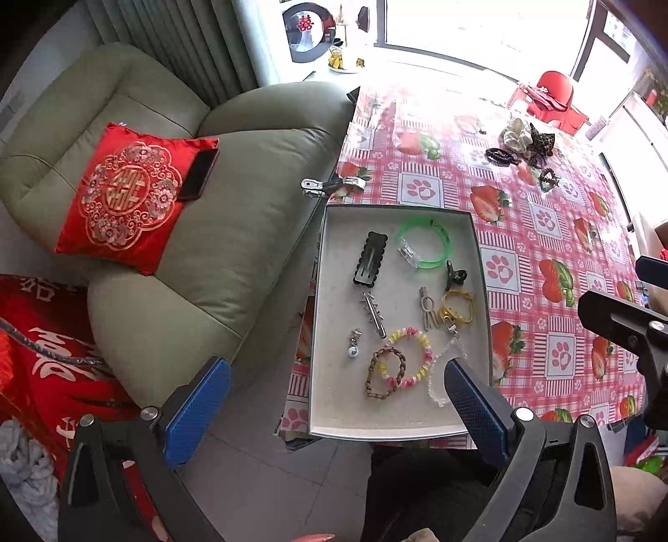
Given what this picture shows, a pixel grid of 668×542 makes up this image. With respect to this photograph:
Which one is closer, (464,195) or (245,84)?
(464,195)

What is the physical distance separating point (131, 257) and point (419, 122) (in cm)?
73.6

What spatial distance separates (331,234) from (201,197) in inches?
15.54

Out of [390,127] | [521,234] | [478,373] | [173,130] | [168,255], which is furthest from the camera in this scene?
[173,130]

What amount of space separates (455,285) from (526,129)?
1.488ft

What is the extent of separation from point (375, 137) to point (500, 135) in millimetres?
312

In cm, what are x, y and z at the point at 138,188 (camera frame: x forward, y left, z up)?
(47.6, 50.2, 24.6)

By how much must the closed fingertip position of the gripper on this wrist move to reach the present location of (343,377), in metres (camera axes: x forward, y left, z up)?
(0.163, -0.009, -0.077)

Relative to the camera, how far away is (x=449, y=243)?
33.4 centimetres

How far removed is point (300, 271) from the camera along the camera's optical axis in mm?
614

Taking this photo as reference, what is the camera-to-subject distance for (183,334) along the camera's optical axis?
423 mm

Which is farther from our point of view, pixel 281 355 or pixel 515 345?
pixel 281 355

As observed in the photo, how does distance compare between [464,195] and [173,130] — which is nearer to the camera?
[464,195]

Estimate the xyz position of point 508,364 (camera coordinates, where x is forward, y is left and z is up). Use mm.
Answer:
(284, -235, -109)

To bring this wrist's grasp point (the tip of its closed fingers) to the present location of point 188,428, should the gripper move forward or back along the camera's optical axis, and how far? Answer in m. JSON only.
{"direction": "back", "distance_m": 0.061}

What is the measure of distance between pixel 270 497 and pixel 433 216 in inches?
39.68

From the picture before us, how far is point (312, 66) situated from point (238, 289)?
2.076 meters

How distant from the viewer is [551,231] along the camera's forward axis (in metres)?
0.345

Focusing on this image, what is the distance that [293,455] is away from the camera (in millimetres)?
743

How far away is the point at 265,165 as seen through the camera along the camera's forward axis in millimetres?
540

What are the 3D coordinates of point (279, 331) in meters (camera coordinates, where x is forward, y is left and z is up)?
(0.623, 0.143, -0.117)

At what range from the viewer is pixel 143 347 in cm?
39.5

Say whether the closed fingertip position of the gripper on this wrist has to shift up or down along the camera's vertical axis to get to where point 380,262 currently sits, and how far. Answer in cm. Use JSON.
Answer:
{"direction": "up", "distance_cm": 6.4}

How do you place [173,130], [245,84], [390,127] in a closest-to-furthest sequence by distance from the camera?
[390,127], [173,130], [245,84]

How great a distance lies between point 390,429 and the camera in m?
0.269

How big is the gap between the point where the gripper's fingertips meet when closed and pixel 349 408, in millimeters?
189

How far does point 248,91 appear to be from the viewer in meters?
0.665
